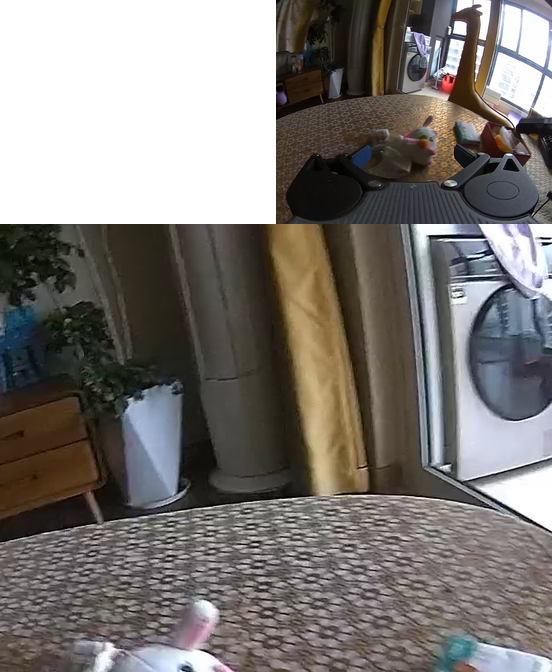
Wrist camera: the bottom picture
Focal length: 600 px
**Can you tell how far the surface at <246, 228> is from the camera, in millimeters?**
1708 mm

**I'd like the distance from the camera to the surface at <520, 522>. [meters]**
0.637 m

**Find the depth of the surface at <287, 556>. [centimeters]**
62.5 cm

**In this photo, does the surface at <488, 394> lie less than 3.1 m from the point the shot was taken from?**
yes

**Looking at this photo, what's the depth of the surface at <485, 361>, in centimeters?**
185.1 cm

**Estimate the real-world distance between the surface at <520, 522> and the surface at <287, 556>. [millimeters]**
271 mm

